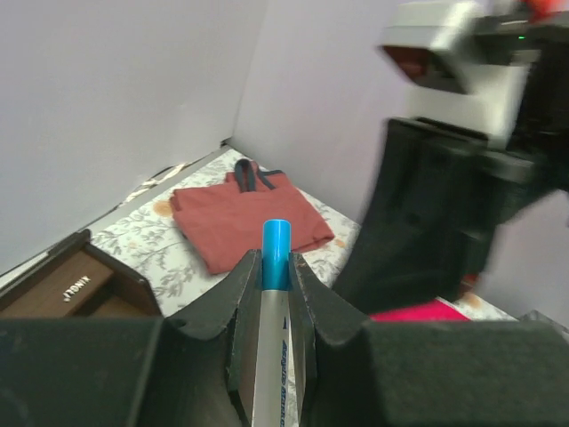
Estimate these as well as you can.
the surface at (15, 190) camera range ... 40.9 centimeters
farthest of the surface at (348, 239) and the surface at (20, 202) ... the surface at (348, 239)
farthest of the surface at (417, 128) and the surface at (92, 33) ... the surface at (92, 33)
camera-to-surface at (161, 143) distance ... 62.3 centimeters
